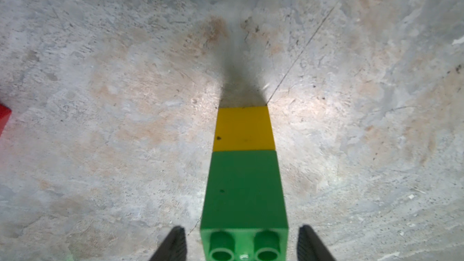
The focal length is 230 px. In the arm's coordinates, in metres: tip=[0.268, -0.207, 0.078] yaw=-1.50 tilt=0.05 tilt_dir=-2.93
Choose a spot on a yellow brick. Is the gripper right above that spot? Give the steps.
Yellow brick: pixel (243, 128)
Spot straight below the gripper: (241, 234)
Error right in the image ≈ 0.002 m
Error up in the image ≈ 0.016 m
Image right, in the arm's axes = (cos(yaw), sin(yaw)) = (cos(-1.50), sin(-1.50)) = (0.071, -0.997)
Image up, in the arm's axes = (-sin(yaw), cos(yaw)) = (0.997, 0.071)
Move = error right × image right + error up × image up = 0.002 × (0.071, -0.997) + 0.016 × (0.997, 0.071) = (0.016, -0.001) m
Goal = tip + move = (0.268, -0.207) + (0.016, -0.001) = (0.284, -0.208) m
Length of the move = √(0.016² + (-0.001)²) = 0.016 m
Lined up (within 0.02 m)? 0.016 < 0.02, so yes
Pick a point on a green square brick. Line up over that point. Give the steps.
Green square brick: pixel (243, 229)
Spot straight below the gripper: (241, 234)
Error right in the image ≈ 0.001 m
Error up in the image ≈ 0.015 m
Image right, in the arm's axes = (cos(yaw), sin(yaw)) = (cos(-1.50), sin(-1.50)) = (0.071, -0.997)
Image up, in the arm's axes = (-sin(yaw), cos(yaw)) = (0.997, 0.071)
Move = error right × image right + error up × image up = 0.001 × (0.071, -0.997) + 0.015 × (0.997, 0.071) = (0.015, 0.000) m
Goal = tip + move = (0.268, -0.207) + (0.015, 0.000) = (0.283, -0.207) m
Length of the move = √(0.015² + 0.000²) = 0.015 m
Lined up before the move (within 0.02 m)? 0.015 < 0.02, so yes
